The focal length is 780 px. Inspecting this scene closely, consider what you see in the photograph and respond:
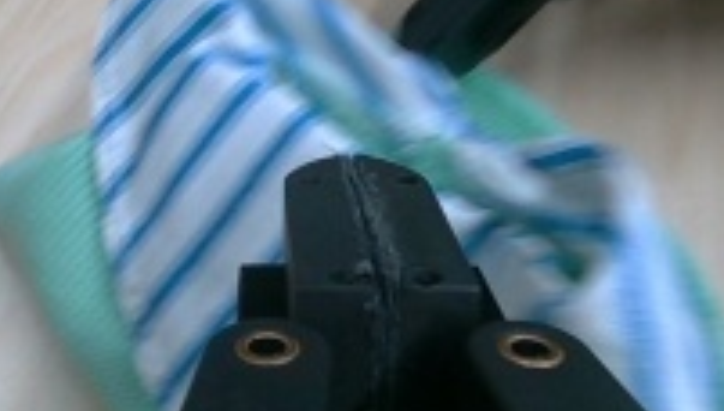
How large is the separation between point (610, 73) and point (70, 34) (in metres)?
0.180

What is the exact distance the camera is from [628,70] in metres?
0.277

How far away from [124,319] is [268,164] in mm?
52

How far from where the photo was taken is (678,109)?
0.894 feet

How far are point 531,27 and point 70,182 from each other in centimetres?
17.3

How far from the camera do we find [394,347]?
0.079 meters

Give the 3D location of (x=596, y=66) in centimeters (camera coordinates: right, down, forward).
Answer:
(7.9, -4.8, 27.6)

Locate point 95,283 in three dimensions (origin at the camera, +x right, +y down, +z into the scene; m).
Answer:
(-0.060, 0.017, 0.171)

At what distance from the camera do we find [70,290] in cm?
17.4

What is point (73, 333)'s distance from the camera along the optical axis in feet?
0.576

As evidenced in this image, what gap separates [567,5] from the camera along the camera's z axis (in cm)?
28.9

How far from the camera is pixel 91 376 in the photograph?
180 mm

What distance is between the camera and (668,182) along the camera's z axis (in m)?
0.255

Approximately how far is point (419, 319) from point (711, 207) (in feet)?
0.662

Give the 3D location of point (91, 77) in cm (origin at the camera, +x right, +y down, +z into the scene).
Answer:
(-8.2, -3.9, 22.9)

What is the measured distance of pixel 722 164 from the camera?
0.264m
